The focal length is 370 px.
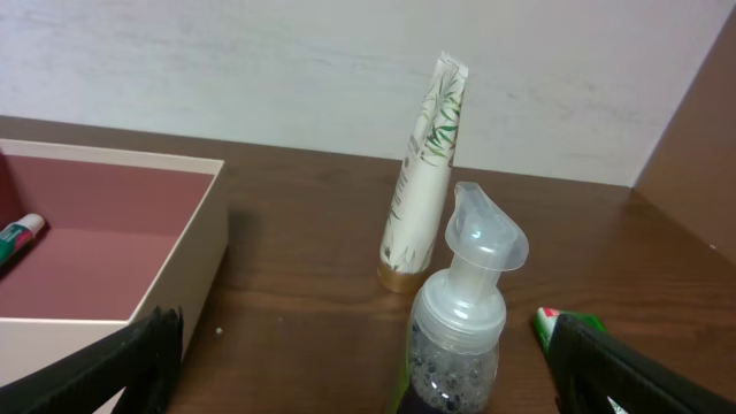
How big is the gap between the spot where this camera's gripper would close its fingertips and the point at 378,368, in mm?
206

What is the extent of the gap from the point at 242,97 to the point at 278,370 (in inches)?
16.79

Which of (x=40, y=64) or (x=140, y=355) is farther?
(x=40, y=64)

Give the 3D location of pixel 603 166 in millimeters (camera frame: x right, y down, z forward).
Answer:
(419, -69, 649)

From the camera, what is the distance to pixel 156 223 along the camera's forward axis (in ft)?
1.194

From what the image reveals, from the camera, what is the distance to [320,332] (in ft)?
0.990

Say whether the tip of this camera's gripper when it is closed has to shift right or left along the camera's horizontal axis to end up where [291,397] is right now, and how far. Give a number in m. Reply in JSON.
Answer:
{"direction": "left", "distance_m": 0.049}

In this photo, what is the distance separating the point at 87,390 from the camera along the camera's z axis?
0.212ft

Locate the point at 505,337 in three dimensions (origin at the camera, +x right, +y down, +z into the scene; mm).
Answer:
(123, 115, 324)

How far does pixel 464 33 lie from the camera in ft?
1.737

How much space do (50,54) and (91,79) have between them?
0.180ft

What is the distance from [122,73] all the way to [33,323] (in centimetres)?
46.8

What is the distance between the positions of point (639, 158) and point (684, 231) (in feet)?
0.501

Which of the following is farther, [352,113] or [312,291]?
[352,113]

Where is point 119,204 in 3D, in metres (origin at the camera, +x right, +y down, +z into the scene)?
(-0.233, -0.001, 0.351)

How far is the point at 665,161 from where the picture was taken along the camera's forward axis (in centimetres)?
61.4

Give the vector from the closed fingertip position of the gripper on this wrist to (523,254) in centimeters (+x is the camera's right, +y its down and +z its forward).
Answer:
(6.7, -1.4, 6.1)

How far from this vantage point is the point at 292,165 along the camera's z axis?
559 mm

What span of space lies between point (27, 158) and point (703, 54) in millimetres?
864

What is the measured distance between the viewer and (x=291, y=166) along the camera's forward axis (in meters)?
0.554

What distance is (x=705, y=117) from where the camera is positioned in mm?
555

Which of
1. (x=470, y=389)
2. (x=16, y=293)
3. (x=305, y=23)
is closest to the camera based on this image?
(x=470, y=389)

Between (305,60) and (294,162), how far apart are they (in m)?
0.149

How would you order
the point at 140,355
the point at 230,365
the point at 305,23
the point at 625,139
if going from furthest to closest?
1. the point at 625,139
2. the point at 305,23
3. the point at 230,365
4. the point at 140,355

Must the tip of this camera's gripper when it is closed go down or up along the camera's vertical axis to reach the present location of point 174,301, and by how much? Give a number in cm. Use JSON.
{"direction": "down", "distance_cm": 2.5}

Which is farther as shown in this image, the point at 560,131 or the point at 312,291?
the point at 560,131

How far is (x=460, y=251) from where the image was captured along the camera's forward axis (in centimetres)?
15.6
